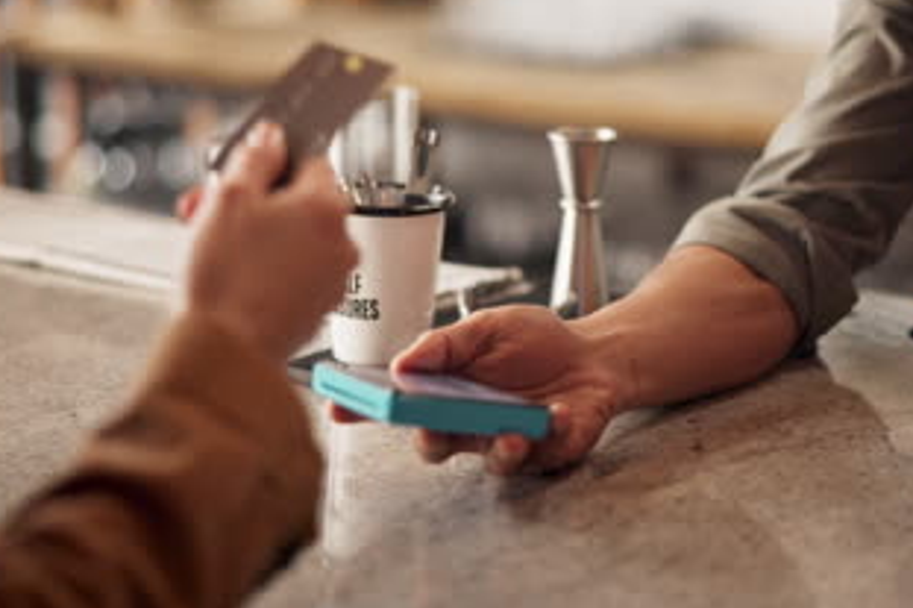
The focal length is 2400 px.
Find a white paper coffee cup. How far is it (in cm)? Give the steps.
Pixel: (388, 280)
Opposite edges: (359, 362), (421, 195)
Apparent size = √((421 − 359)² + (362 − 195)²) = 178 px
Physical size ≈ 8.9 cm
Depth = focal length × physical size / apparent size = 2400 × 8.9 / 178 = 120.0 cm
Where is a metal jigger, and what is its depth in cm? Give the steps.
Pixel: (579, 218)
Opposite edges: (579, 312), (582, 127)
Apparent size = √((582 − 579)² + (312 − 127)²) = 185 px
Physical size ≈ 10.0 cm
Depth = focal length × physical size / apparent size = 2400 × 10.0 / 185 = 129.7 cm
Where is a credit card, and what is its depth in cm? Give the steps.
Pixel: (312, 101)
Opposite edges: (212, 168), (377, 60)
Apparent size = √((377 − 212)² + (168 − 60)²) = 197 px
Physical size ≈ 8.3 cm
Depth = focal length × physical size / apparent size = 2400 × 8.3 / 197 = 101.1 cm
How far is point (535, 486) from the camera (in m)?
1.074
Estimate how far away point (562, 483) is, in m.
1.078
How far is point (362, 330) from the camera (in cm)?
120.1
